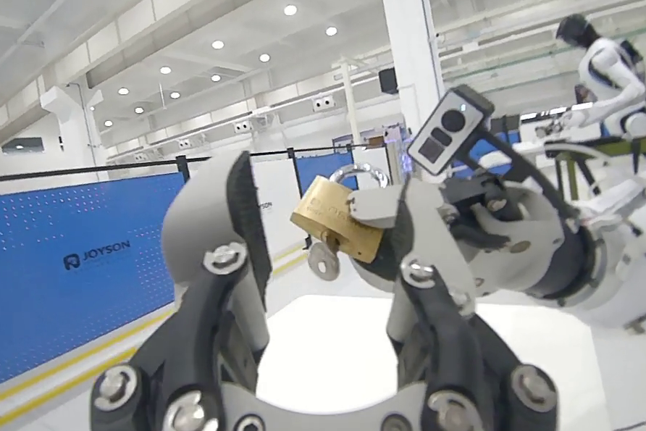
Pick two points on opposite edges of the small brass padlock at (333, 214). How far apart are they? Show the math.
Real span ≈ 4.6 cm
Edge pixels: (304, 194), (378, 246)
Span in the image = √((378 − 304)² + (246 − 194)²) = 90 px
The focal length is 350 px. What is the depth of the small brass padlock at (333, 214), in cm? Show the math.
Depth = focal length × real span ÷ span in the image = 350 × 4.6 ÷ 90 = 17.9 cm
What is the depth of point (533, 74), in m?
7.03
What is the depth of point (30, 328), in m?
1.68
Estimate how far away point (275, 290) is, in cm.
264.3
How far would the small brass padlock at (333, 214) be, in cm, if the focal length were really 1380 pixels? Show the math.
Depth = focal length × real span ÷ span in the image = 1380 × 4.6 ÷ 90 = 70.5 cm
